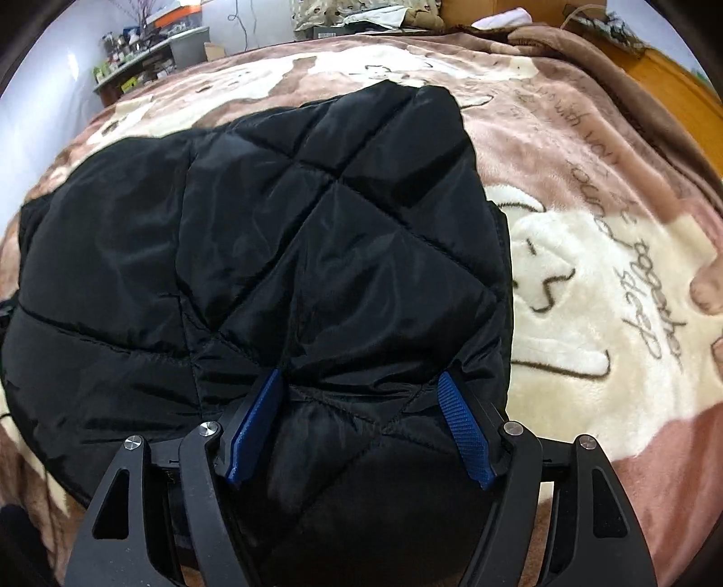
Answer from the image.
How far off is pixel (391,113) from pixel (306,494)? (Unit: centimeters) 16.3 cm.
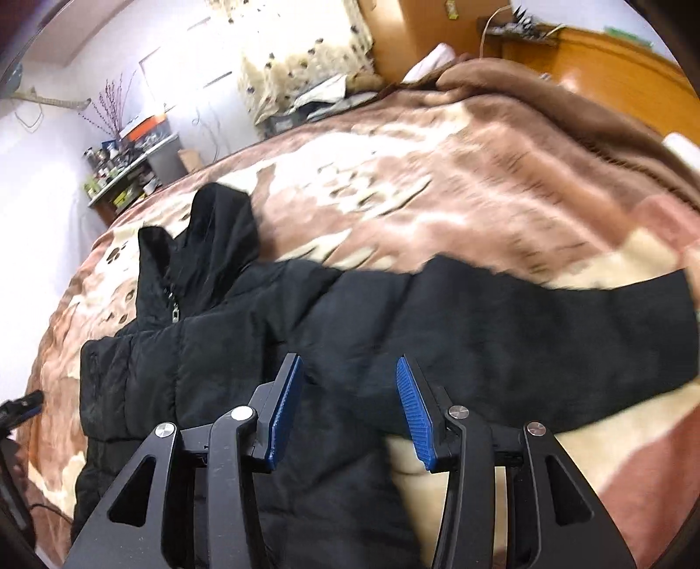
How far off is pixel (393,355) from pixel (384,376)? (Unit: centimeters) 1.8 cm.
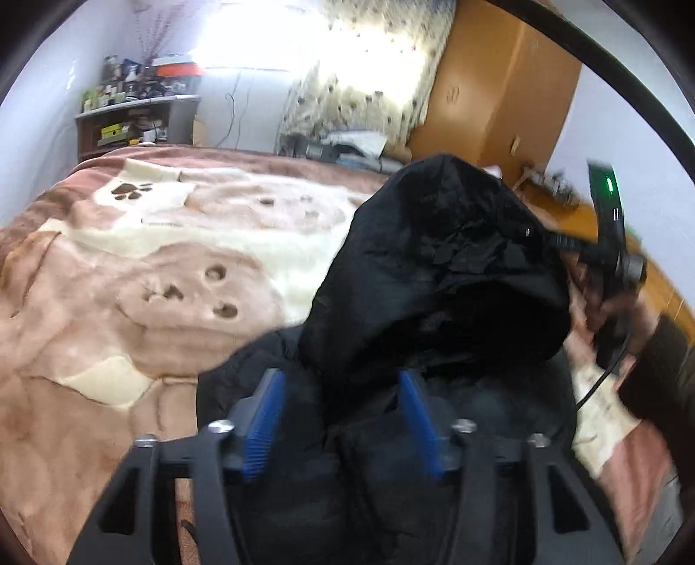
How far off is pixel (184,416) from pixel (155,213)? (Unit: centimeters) 43.2 cm.
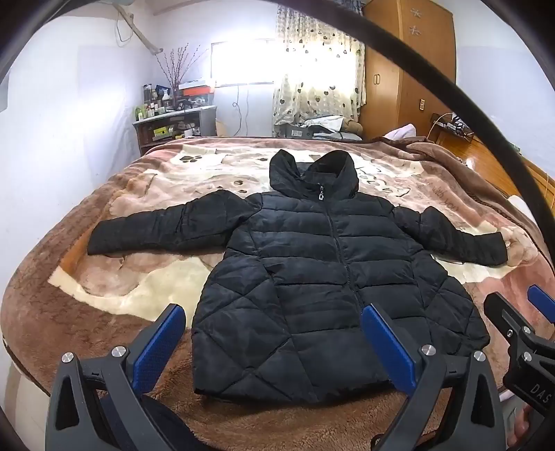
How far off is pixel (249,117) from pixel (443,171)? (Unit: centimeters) 182.1 cm.
